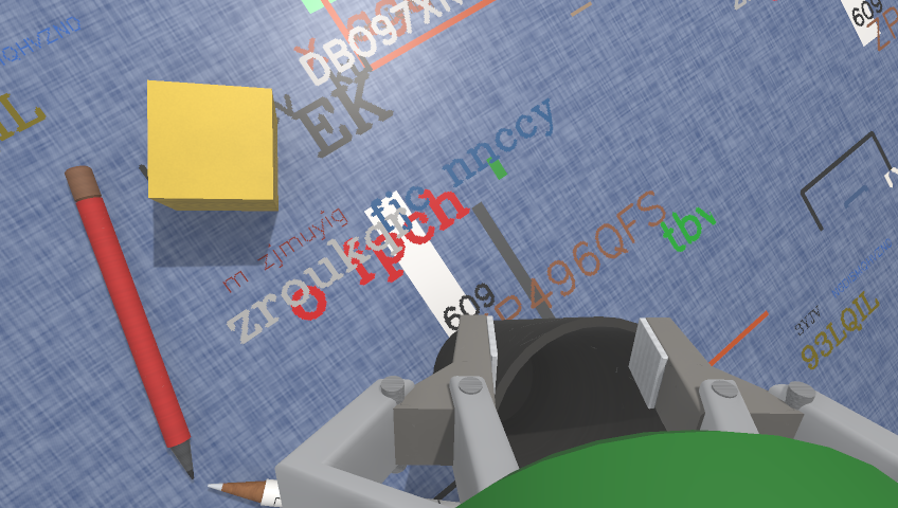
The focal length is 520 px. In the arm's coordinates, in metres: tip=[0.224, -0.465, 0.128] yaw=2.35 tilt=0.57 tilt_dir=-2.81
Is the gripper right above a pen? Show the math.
Pen: pixel (130, 312)
Where the gripper would land: (437, 305)
Offset right in the picture ≈ -0.129 m
Offset up in the picture ≈ -0.002 m
Picture right, in the arm's axes = (cos(yaw), sin(yaw)) = (cos(2.35), sin(2.35)) = (-0.703, 0.711)
Picture up, in the arm's axes = (-sin(yaw), cos(yaw)) = (-0.711, -0.703)
Move = offset right × picture right + offset up × picture up = -0.129 × (-0.703, 0.711) + (-0.002) × (-0.711, -0.703) = (0.092, -0.090) m
New position = tip + move = (0.224, -0.465) + (0.092, -0.090) = (0.316, -0.555) m
Length of the move = √(0.092² + (-0.090)²) = 0.129 m
Lined up (within 0.02 m)? 0.129 ≥ 0.02, so no
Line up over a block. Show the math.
Block: pixel (212, 147)
Where the gripper would land: (437, 305)
Offset right in the picture ≈ -0.095 m
Offset up in the picture ≈ 0.060 m
Picture right, in the arm's axes = (cos(yaw), sin(yaw)) = (cos(2.35), sin(2.35)) = (-0.703, 0.711)
Picture up, in the arm's axes = (-sin(yaw), cos(yaw)) = (-0.711, -0.703)
Move = offset right × picture right + offset up × picture up = -0.095 × (-0.703, 0.711) + 0.060 × (-0.711, -0.703) = (0.024, -0.110) m
New position = tip + move = (0.224, -0.465) + (0.024, -0.110) = (0.248, -0.575) m
Length of the move = √(0.024² + (-0.110)²) = 0.113 m
Lined up to begin with (within 0.02 m)? 0.113 ≥ 0.02, so no
